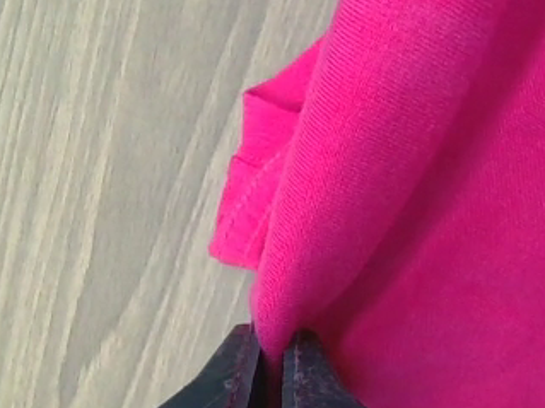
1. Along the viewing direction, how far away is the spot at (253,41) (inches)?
Looks like 8.6 inches.
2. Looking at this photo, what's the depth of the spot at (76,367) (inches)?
It's roughly 10.4 inches from the lens.
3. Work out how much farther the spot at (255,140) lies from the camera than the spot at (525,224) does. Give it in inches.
By about 1.7 inches.
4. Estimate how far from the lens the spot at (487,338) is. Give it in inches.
I'd say 6.1 inches.
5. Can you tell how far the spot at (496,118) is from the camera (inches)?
Approximately 6.1 inches.
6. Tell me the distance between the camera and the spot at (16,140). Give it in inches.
The camera is 10.9 inches from the spot at (16,140).
